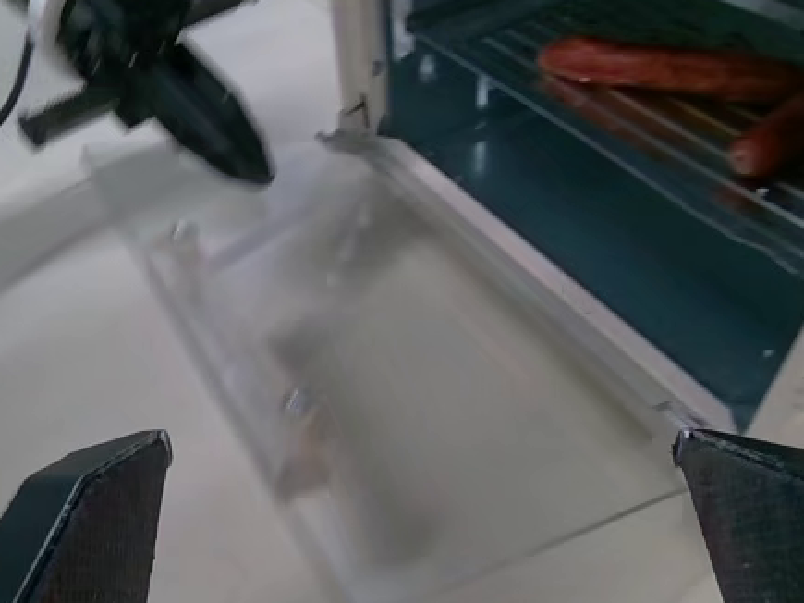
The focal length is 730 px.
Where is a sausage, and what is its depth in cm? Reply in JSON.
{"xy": [740, 76], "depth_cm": 28.3}
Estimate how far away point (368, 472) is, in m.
0.298
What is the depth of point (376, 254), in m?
0.377
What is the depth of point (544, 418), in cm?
29.7
